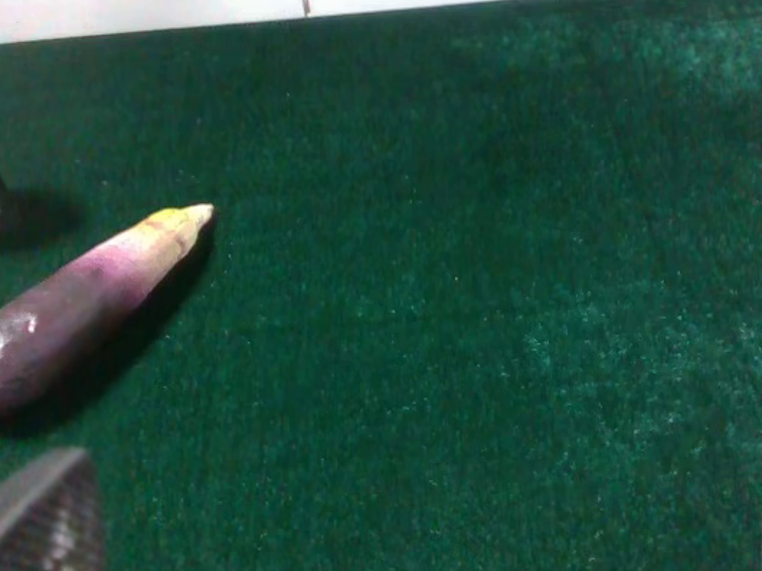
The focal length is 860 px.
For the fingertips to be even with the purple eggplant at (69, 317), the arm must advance 30.2 cm.
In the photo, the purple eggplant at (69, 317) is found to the left of the gripper.
